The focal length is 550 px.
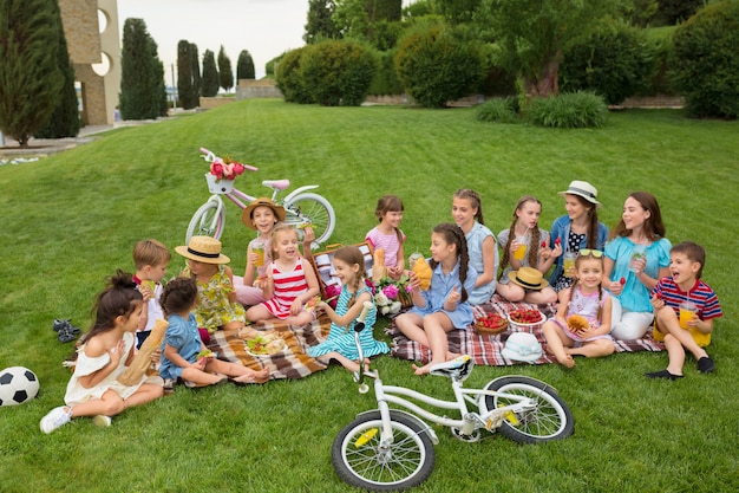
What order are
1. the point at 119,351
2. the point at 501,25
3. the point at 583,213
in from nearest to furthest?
the point at 119,351
the point at 583,213
the point at 501,25

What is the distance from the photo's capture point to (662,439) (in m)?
3.58

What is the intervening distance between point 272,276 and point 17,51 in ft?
60.8

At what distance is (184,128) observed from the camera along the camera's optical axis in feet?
60.1

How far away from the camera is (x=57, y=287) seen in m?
6.54

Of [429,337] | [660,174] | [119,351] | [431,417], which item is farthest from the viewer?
[660,174]

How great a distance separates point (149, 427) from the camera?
3729mm

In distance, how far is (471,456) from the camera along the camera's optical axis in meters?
3.40

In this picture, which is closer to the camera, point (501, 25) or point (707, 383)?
point (707, 383)

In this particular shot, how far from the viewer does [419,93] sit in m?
23.2

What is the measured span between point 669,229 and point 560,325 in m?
4.83

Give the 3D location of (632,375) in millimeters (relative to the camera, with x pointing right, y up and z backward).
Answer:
(2121, -1039, -4418)

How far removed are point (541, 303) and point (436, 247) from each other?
1971 mm

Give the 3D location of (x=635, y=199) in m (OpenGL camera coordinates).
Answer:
(2.54, 0.45, -5.23)

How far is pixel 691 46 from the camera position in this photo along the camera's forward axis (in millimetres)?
16219

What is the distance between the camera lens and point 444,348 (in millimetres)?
4645

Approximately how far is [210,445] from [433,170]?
30.8ft

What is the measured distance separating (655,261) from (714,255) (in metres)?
2.99

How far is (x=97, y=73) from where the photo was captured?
35438 mm

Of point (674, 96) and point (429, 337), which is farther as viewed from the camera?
point (674, 96)

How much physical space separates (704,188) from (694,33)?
26.8 ft

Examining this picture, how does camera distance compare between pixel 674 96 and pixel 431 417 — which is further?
pixel 674 96

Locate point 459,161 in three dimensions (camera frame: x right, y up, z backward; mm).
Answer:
(2098, 1975, -12711)
